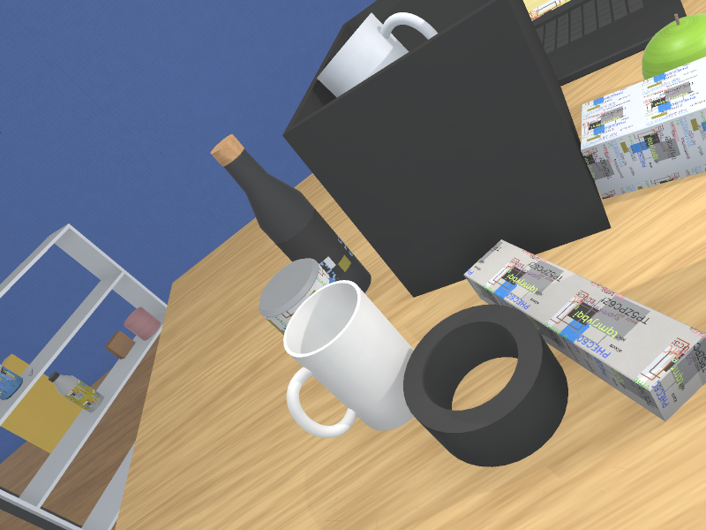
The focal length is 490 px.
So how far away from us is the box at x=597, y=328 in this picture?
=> 33.0 centimeters.
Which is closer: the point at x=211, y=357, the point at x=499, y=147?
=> The point at x=499, y=147.
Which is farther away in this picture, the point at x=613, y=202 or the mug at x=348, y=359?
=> The point at x=613, y=202.
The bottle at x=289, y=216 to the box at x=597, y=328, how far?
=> 31.6 centimeters.
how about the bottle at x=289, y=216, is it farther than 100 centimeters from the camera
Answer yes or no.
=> No.
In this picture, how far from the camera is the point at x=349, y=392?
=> 39.5 centimeters.
